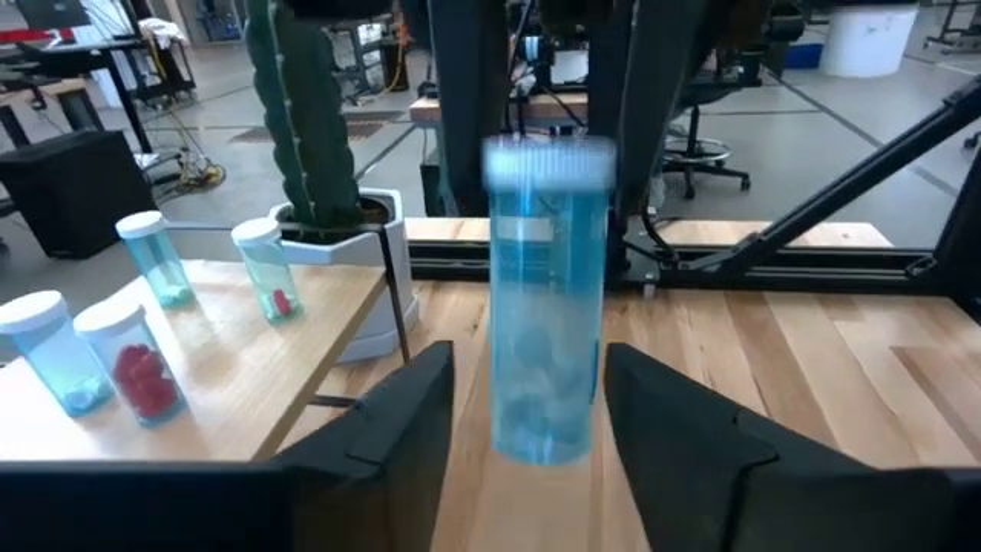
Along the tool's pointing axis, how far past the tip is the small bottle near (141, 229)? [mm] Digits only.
203
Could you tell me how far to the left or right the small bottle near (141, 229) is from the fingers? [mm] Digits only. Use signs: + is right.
-231
